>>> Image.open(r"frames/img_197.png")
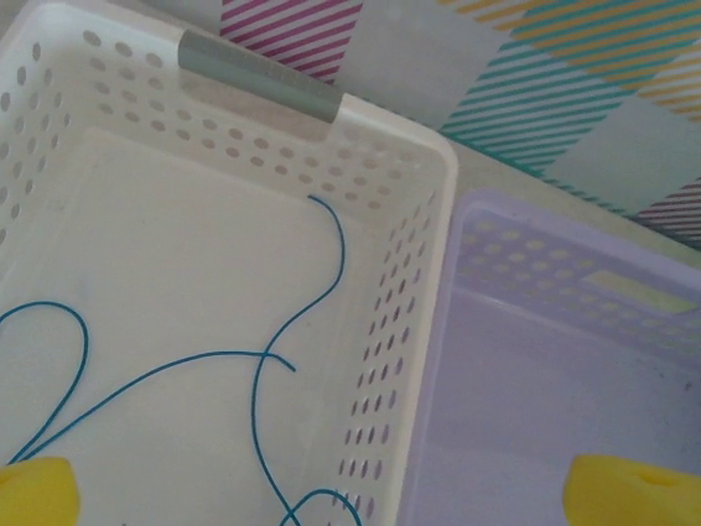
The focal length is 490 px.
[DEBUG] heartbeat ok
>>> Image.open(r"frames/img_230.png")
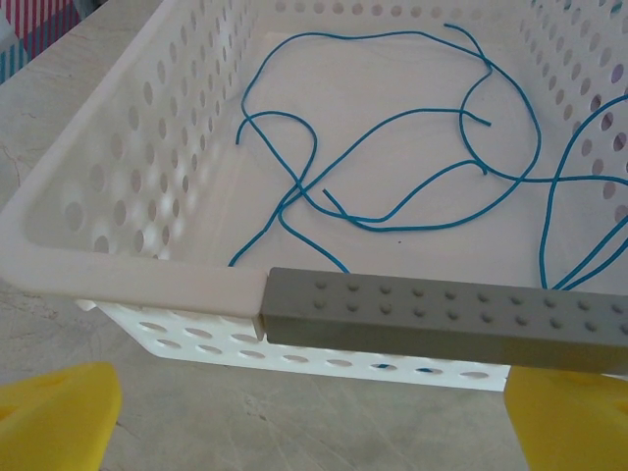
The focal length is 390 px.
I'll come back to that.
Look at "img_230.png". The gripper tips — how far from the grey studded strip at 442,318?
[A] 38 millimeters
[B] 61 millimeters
[A] 38 millimeters
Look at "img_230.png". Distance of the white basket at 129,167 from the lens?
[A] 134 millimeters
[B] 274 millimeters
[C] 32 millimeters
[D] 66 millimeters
[A] 134 millimeters
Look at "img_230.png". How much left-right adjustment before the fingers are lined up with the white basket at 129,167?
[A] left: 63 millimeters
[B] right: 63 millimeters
[A] left: 63 millimeters
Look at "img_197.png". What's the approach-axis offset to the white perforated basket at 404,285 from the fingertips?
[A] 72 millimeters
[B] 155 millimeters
[B] 155 millimeters
